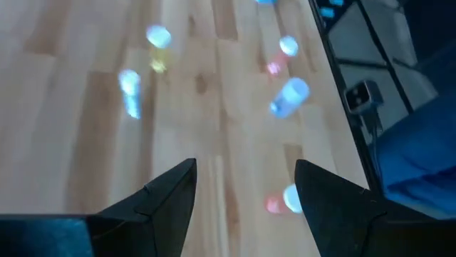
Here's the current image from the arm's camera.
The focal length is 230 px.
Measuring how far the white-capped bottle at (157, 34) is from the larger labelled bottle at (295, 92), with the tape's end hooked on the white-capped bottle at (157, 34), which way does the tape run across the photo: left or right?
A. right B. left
A. right
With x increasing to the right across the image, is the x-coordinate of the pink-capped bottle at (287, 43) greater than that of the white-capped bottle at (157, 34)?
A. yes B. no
A. yes
